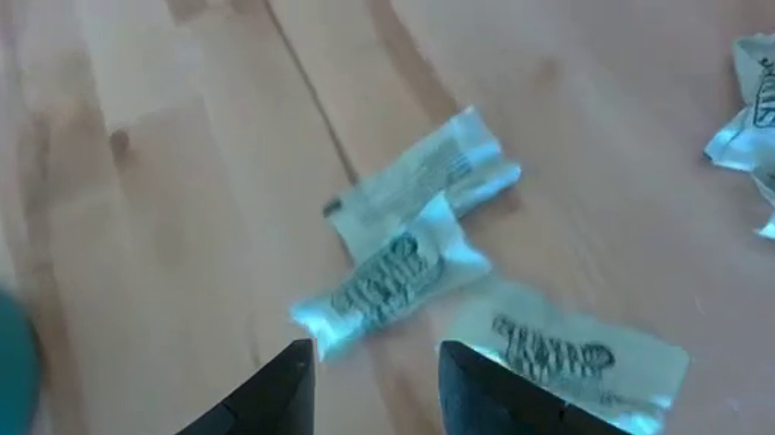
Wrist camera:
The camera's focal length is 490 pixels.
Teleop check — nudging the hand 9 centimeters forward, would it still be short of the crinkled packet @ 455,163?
no
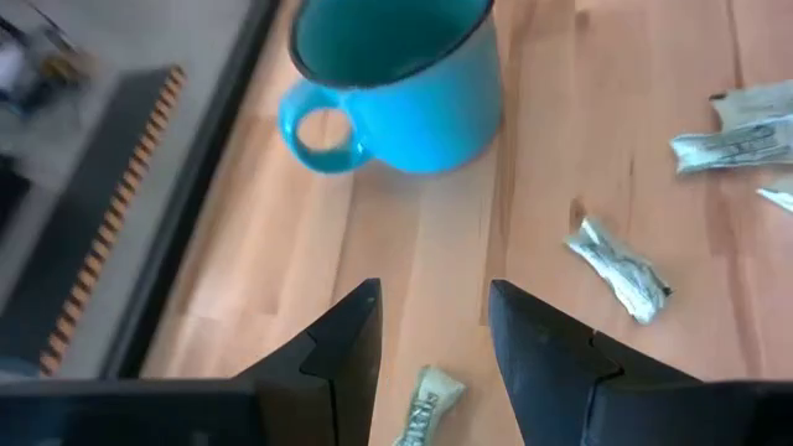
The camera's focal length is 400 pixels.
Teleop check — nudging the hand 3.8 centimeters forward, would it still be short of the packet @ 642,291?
yes
